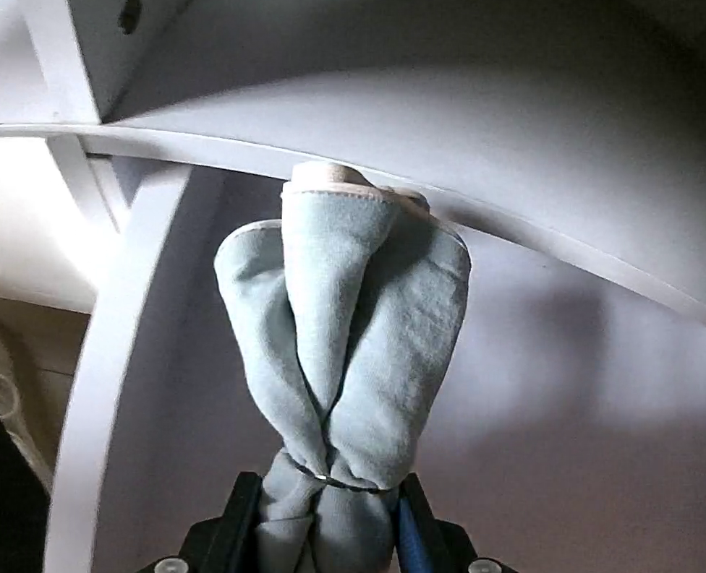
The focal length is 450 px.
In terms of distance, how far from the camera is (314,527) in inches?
3.22

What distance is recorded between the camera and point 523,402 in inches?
9.37

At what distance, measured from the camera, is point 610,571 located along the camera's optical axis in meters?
0.21

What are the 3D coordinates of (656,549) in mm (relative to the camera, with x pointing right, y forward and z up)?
(223, 221, -172)

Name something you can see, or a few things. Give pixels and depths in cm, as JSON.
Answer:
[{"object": "shelf floor", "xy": [582, 442], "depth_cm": 23.9}]

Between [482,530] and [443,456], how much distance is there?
4.7 cm

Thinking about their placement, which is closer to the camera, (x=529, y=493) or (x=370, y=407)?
(x=370, y=407)

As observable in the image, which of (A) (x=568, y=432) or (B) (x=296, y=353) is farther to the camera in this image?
(A) (x=568, y=432)

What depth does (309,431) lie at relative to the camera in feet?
0.28

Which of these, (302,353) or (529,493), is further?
(529,493)

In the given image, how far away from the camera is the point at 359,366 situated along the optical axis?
90mm

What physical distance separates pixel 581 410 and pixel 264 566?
0.24 m

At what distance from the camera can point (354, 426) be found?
86 mm

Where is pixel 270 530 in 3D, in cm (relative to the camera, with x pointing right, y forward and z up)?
(-1.6, 7.8, -4.8)

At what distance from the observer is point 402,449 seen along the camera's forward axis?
0.09 metres

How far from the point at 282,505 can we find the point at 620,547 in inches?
10.35

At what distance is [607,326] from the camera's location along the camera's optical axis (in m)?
0.28

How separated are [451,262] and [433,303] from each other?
0.034 ft
